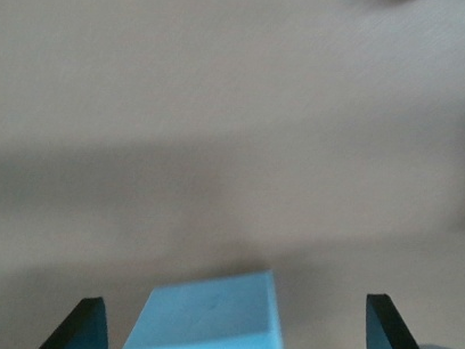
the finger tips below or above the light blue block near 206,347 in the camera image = above
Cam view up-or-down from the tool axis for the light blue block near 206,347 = down
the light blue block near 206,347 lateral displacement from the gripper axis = 1 cm to the left
